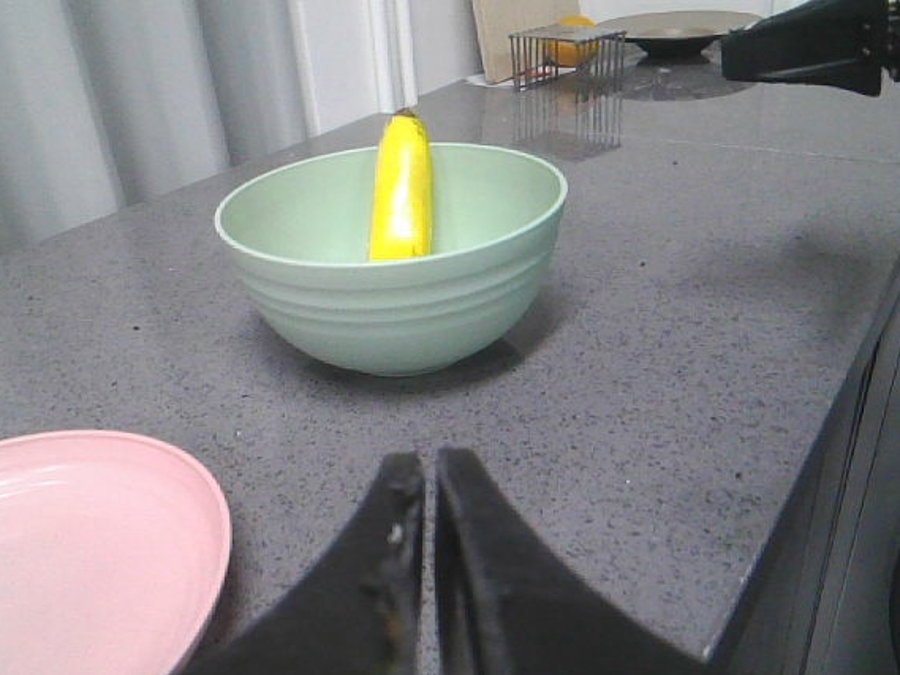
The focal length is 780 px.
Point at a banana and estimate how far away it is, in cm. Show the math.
Location: (402, 181)
Edges: (375, 184), (431, 184)
Size in the image = 431 − 375 = 56 px
Physical size ≈ 3.5 cm
Distance from the camera = focal length × physical size / size in the image = 780 × 3.5 / 56 = 48.8 cm
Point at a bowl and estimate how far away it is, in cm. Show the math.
Location: (413, 315)
Edges: (237, 269), (551, 253)
Size in the image = √((551 − 237)² + (269 − 253)²) = 314 px
Physical size ≈ 15.9 cm
Distance from the camera = focal length × physical size / size in the image = 780 × 15.9 / 314 = 39.5 cm
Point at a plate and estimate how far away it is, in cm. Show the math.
Location: (666, 33)
Edges: (679, 11), (679, 56)
Size in the image = 56 − 11 = 45 px
Physical size ≈ 6.8 cm
Distance from the camera = focal length × physical size / size in the image = 780 × 6.8 / 45 = 117.9 cm
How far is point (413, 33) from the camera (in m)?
1.023
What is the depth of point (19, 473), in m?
0.371
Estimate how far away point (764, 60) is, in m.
0.384
